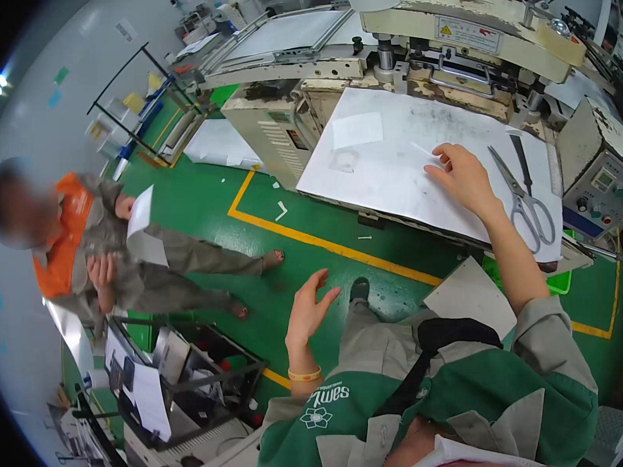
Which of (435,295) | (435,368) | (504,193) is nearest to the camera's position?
(435,368)

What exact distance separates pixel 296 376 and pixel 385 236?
1.04 m

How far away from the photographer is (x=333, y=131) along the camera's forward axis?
46.8cm

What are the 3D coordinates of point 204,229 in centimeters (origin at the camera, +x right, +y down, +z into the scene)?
(-89.8, -3.5, 187.0)

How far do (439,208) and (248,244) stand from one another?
1371mm

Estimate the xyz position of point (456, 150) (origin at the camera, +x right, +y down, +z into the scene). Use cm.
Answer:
(22.1, -13.1, 30.7)

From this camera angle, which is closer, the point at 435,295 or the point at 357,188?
the point at 357,188

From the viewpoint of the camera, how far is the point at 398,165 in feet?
1.31

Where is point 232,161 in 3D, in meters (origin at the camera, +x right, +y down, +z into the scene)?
(-0.608, -0.544, 1.698)

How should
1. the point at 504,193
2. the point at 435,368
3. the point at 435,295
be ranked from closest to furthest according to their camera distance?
the point at 435,368 → the point at 504,193 → the point at 435,295

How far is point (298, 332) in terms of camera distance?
36.9 cm

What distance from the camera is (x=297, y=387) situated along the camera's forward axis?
1.129 feet

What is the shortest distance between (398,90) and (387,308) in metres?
1.08

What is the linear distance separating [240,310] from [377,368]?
4.291 ft

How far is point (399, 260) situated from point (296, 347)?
3.401ft

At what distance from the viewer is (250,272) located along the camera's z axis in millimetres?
1392

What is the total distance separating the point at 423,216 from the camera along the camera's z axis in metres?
0.36

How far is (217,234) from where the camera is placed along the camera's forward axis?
1.73 metres

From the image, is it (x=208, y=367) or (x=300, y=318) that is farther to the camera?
(x=208, y=367)

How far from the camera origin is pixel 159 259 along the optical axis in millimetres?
638

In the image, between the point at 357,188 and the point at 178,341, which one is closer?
the point at 357,188

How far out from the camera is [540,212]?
28.4cm

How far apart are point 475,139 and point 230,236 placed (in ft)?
5.19
